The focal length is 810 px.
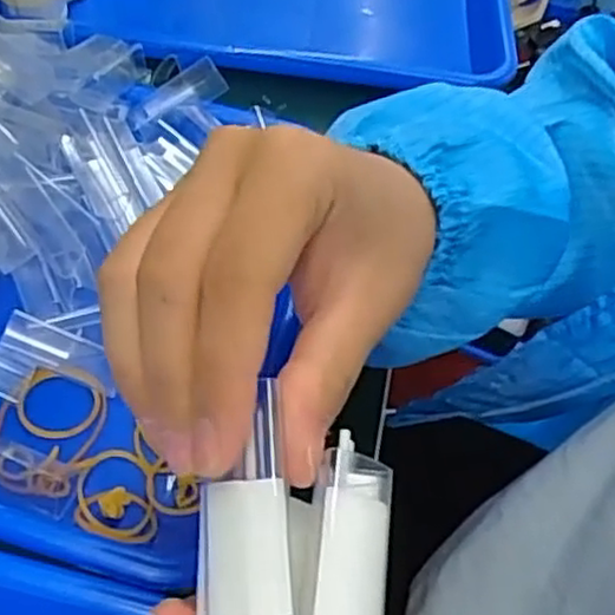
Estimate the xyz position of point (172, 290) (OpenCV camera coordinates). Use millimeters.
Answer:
(-33, -4, 193)

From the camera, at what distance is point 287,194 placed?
7.81 inches

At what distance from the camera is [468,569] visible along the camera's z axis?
36.8 cm

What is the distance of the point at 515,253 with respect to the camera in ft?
0.907

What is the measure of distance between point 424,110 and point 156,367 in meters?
0.160

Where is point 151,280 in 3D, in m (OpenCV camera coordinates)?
(-0.038, -0.007, 0.194)

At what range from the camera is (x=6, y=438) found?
325 mm

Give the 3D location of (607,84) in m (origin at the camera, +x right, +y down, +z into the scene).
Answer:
(0.130, -0.098, 0.366)

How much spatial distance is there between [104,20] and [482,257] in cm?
49.3

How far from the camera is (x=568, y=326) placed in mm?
317

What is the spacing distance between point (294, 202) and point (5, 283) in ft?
0.680

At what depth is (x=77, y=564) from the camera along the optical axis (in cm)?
28.6

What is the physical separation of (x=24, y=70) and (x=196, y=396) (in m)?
0.261

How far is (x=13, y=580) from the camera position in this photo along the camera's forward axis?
0.278 m

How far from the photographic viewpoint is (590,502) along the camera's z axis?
31.9 cm

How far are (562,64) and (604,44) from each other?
20 millimetres

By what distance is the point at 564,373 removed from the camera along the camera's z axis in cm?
34.4
